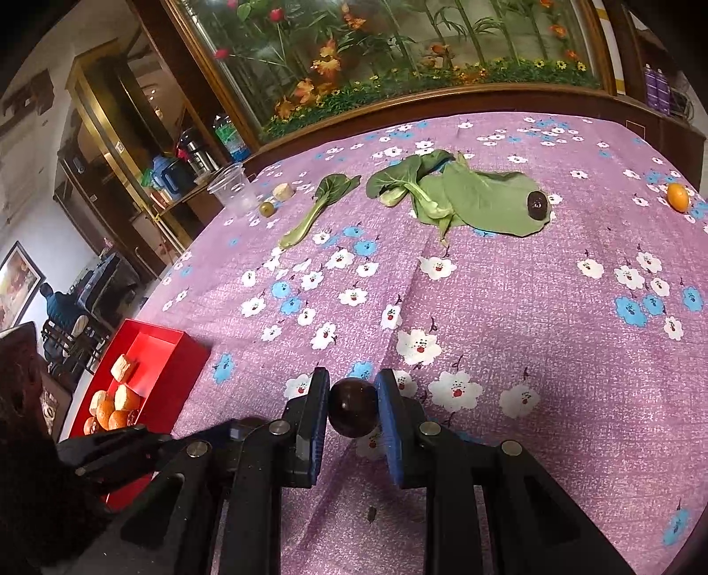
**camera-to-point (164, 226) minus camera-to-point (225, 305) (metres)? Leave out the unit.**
1.465

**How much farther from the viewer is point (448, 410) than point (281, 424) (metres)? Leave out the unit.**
0.043

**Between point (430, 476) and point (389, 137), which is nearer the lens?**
point (430, 476)

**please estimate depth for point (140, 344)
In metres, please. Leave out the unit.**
0.305

